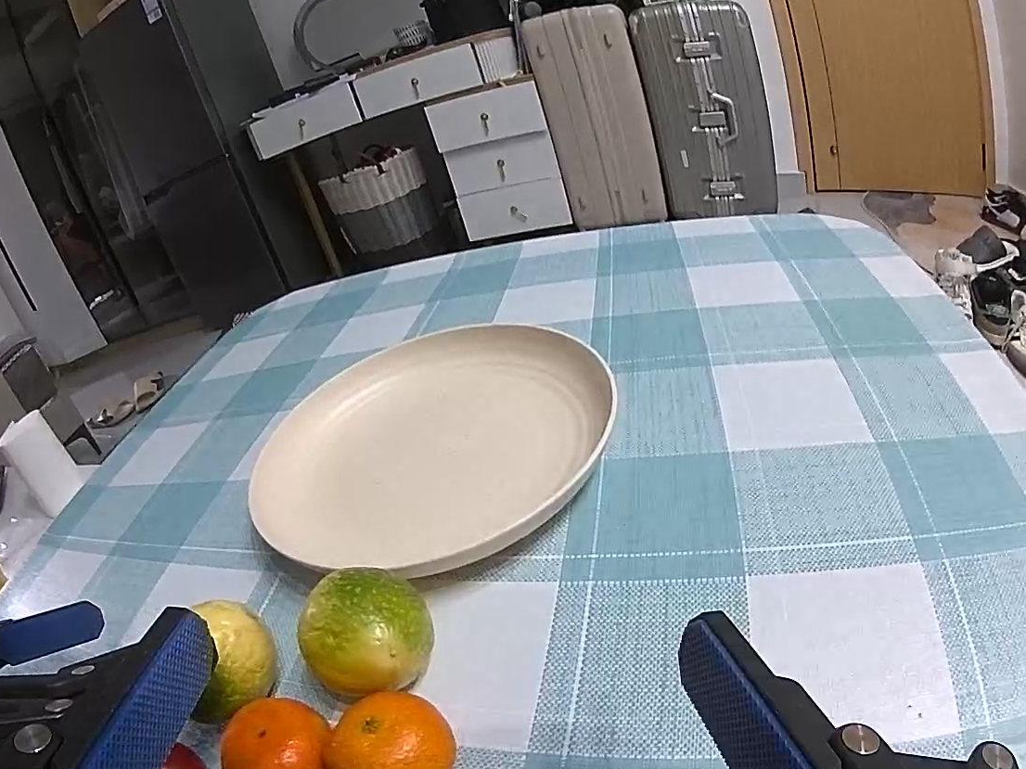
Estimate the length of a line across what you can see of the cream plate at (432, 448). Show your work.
Physical size ~ 19.8 cm
Opposite edges: (251, 520), (616, 387)
Size in the image = sqrt((616 - 251)**2 + (520 - 387)**2) = 388 px
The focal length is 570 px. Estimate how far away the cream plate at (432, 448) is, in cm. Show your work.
Distance from the camera = focal length * physical size / size in the image = 570 * 19.8 / 388 = 29.1 cm
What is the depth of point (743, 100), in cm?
121.4
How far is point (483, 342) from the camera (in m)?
0.36
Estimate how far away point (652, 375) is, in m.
0.32
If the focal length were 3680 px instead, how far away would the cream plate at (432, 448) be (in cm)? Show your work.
Distance from the camera = focal length * physical size / size in the image = 3680 * 19.8 / 388 = 187.8 cm
